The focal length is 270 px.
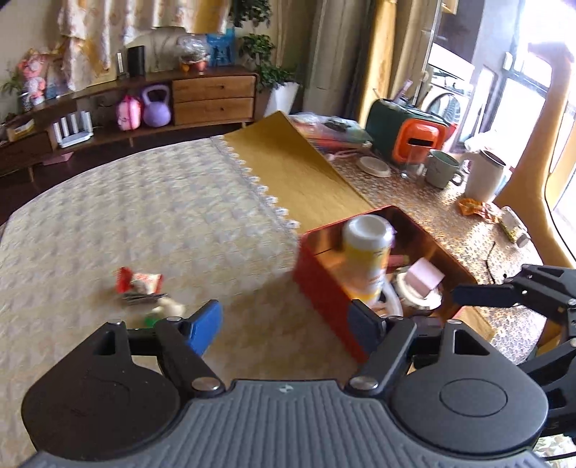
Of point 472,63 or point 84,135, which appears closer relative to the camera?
point 84,135

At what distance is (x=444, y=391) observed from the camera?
0.157 ft

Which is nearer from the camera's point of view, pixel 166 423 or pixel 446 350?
pixel 166 423

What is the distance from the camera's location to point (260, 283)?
12.90 inches

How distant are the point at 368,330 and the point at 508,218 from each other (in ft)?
2.075

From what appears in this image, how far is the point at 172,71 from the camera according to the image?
4.595 ft

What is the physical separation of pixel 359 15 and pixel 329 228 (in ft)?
5.581

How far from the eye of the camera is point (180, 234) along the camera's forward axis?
0.370 metres

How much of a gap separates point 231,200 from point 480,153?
594mm

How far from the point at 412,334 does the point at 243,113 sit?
5.656 feet

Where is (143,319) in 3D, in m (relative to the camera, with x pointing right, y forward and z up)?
(-0.161, 0.267, -0.090)

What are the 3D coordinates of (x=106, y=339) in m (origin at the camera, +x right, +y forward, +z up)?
(-0.063, 0.075, -0.035)

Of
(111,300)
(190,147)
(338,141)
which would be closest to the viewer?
(111,300)

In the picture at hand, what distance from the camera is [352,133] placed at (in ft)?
2.039

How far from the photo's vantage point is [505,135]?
6.445 ft

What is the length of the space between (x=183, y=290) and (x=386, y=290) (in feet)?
0.794

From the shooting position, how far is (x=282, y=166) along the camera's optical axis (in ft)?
1.786

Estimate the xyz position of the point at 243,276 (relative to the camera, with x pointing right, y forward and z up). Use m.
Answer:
(-0.052, 0.332, -0.045)

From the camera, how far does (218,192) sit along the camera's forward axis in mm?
453

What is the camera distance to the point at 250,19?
49.62 inches

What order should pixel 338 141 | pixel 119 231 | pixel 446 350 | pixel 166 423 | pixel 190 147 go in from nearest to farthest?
pixel 166 423, pixel 446 350, pixel 119 231, pixel 190 147, pixel 338 141

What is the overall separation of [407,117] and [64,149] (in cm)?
183.1

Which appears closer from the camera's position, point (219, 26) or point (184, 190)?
point (184, 190)
